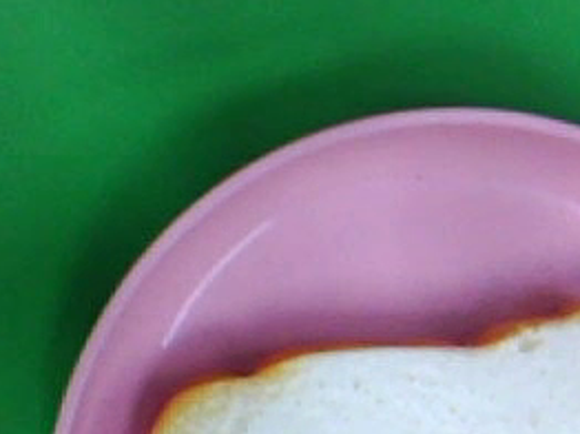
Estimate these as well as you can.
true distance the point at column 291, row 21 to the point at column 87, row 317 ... 3.8 inches
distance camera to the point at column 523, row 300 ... 11.8 inches
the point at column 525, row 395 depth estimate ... 11.0 inches
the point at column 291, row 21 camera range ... 11.7 inches
